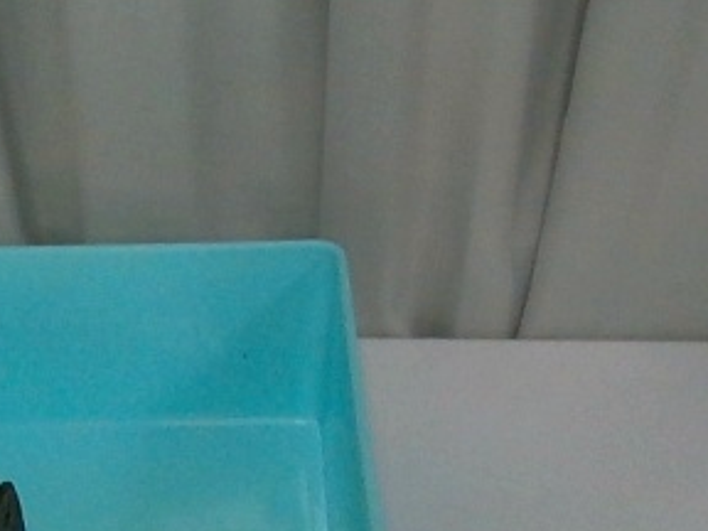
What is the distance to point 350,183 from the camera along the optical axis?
0.512 metres

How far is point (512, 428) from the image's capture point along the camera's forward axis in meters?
0.516

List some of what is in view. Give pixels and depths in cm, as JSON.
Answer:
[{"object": "turquoise plastic box", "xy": [350, 416], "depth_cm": 37.3}]

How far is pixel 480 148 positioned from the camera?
19.88 inches

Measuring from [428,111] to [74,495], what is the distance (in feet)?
0.828

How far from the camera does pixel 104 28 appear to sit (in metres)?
0.458

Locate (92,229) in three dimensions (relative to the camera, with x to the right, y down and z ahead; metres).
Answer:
(-0.141, -0.019, 0.523)

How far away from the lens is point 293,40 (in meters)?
0.474

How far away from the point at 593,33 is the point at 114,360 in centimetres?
28.0

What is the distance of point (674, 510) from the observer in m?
0.468

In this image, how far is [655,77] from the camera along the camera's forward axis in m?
0.478

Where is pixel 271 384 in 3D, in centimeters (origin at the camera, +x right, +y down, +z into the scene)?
(-4.2, 6.0, 49.5)

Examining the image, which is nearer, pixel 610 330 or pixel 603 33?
pixel 603 33

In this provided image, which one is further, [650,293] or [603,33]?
[650,293]

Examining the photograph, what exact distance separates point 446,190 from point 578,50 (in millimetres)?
98

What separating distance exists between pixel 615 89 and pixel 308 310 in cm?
18.3

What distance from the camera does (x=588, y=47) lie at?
47.0 centimetres
